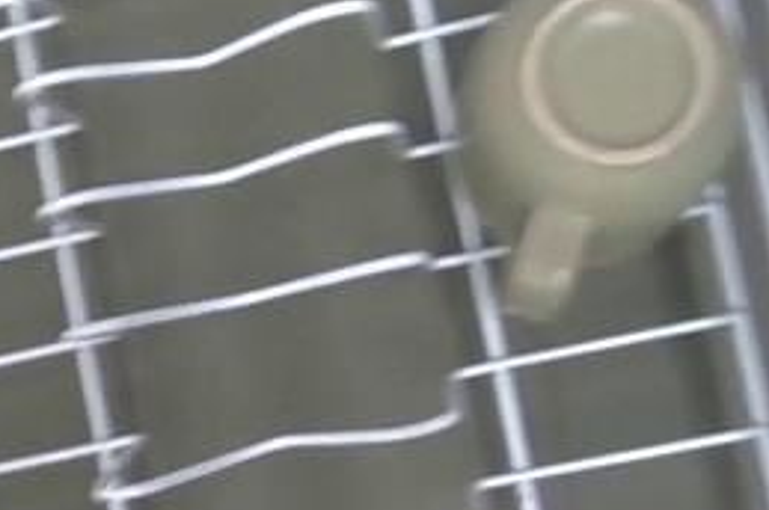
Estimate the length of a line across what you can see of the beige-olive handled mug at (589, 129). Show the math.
True size ~ 6.2 cm
Endpoints: (503, 12), (665, 232)
Apparent size = sqrt((665 - 503)**2 + (232 - 12)**2) = 273 px
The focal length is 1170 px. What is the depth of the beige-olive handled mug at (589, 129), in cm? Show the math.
Depth = focal length * true size / apparent size = 1170 * 6.2 / 273 = 26.6 cm
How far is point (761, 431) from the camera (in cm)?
31.5
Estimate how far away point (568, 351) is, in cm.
32.2
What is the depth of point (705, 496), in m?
0.318
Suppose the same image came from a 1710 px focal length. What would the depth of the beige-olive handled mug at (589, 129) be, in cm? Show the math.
Depth = focal length * true size / apparent size = 1710 * 6.2 / 273 = 38.8 cm
